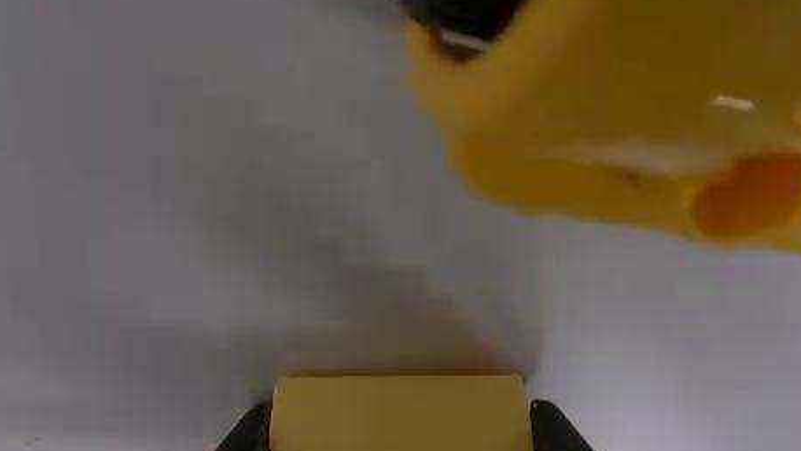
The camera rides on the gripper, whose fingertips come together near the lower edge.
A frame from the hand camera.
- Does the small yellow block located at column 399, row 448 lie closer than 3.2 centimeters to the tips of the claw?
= Yep
